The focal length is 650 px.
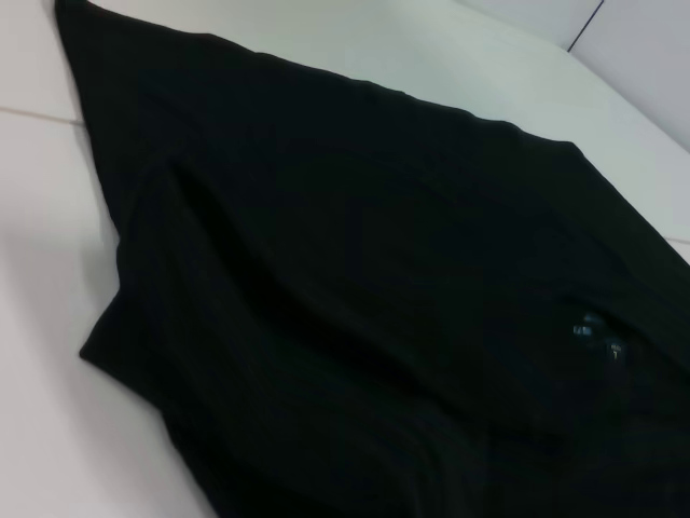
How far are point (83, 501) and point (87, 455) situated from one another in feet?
0.049

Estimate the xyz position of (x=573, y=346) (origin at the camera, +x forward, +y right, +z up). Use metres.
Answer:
(0.387, 0.138, -0.049)

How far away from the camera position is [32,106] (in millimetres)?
320

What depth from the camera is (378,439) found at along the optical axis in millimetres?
254

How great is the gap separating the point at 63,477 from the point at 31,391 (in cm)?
3.2

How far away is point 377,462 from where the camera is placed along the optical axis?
0.244 m

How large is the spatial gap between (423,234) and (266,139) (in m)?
0.112

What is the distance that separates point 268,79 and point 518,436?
299mm

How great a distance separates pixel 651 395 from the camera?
1.267 feet

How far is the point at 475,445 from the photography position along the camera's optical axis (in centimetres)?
28.2

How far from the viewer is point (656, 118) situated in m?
1.052

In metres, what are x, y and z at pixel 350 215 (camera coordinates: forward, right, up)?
(0.380, 0.008, 0.028)

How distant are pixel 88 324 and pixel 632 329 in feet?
1.153

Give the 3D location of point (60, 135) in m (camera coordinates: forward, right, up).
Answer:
(0.314, -0.131, 0.061)

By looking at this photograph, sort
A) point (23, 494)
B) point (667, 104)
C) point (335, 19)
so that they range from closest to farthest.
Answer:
point (23, 494), point (335, 19), point (667, 104)

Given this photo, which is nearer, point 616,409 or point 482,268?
point 616,409

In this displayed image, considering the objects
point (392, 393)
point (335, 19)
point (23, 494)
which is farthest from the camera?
point (335, 19)

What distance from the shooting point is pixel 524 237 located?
470 millimetres

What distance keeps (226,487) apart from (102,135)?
0.633 ft

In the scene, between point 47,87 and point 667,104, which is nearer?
point 47,87

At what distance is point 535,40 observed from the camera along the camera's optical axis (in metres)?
1.106

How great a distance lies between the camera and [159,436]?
21.7 cm

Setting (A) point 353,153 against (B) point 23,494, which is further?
(A) point 353,153
